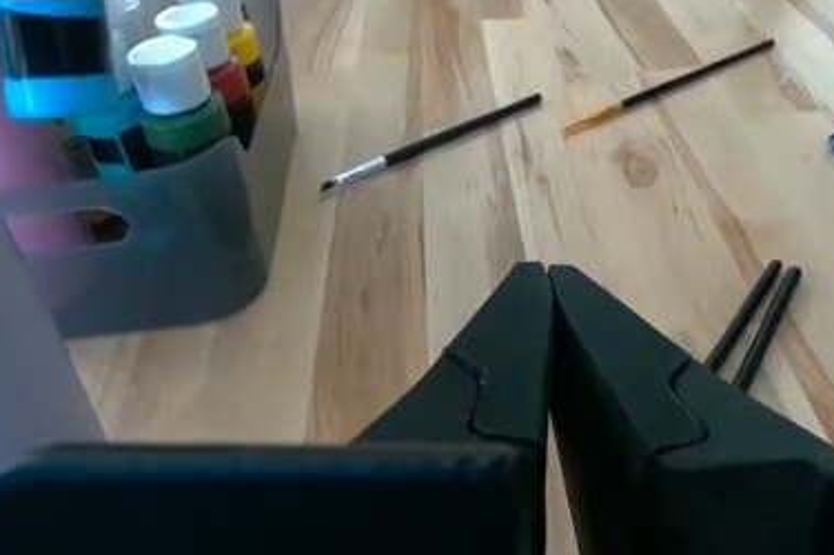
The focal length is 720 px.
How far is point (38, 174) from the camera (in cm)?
28.3
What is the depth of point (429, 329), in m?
0.289
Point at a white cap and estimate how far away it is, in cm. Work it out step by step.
Pixel: (163, 58)
Opposite edges: (156, 36), (180, 112)
Apparent size = sqrt((180 - 156)**2 + (112 - 36)**2) = 80 px
Actual size ~ 3.2 cm
Depth = focal length * actual size / apparent size = 720 * 3.2 / 80 = 28.8 cm
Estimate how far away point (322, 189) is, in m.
0.370
